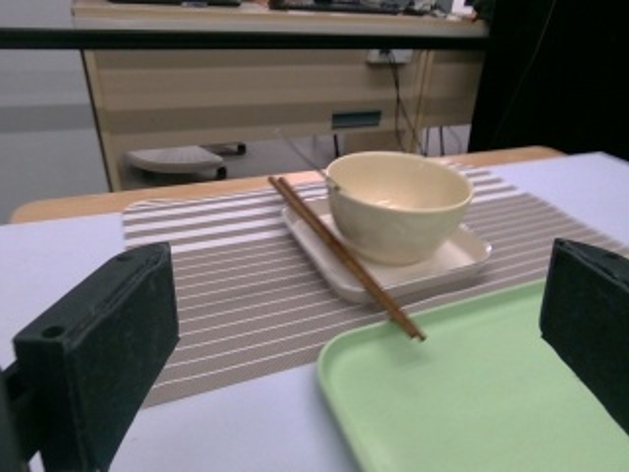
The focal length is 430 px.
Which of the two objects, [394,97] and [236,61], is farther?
[394,97]

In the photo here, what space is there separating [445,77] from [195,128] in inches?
38.35

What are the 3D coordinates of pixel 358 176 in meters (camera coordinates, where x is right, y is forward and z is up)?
(0.040, 0.390, 0.055)

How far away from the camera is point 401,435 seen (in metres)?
0.219

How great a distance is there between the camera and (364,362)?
0.260 m

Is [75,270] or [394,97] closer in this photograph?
[75,270]

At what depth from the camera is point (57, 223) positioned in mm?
389

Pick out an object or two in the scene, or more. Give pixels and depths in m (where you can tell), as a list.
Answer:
- cream bowl [400,207]
- square cream plate [449,258]: 0.369 m
- empty green tray [490,404]: 0.238 m

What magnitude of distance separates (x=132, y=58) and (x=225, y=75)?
0.274 m

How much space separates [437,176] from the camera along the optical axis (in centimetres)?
38.2

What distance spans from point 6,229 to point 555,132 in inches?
63.02

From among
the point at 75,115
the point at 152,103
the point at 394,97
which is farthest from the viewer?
the point at 394,97

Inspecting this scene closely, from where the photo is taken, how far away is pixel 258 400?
0.236 meters

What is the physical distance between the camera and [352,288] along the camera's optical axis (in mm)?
302

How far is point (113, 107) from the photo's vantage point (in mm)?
1282

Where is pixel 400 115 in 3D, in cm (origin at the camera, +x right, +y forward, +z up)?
(33.7, 167.4, 47.6)

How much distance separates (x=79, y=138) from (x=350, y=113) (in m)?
0.919

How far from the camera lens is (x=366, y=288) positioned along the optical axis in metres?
0.292
